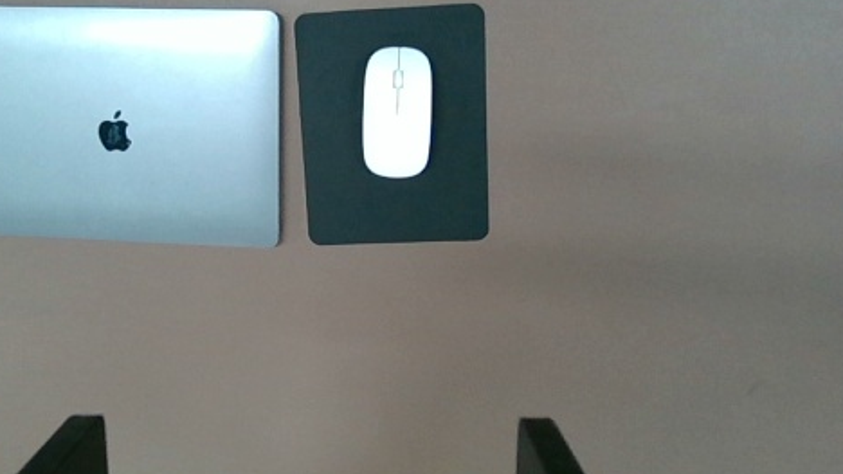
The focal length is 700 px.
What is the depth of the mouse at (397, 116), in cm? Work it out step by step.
Real size ≈ 11.1 cm
Endpoints: (397, 47), (397, 177)
Size in the image = 177 − 47 = 130 px
Depth = focal length × real size ÷ size in the image = 700 × 11.1 ÷ 130 = 59.8 cm
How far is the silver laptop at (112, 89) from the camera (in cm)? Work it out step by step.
Real size ≈ 20.9 cm
Endpoints: (110, 238), (114, 9)
Size in the image = √((114 − 110)² + (238 − 9)²) = 229 px
Depth = focal length × real size ÷ size in the image = 700 × 20.9 ÷ 229 = 63.9 cm
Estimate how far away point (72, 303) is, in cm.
67.4
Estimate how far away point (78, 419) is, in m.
0.15
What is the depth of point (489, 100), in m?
0.61
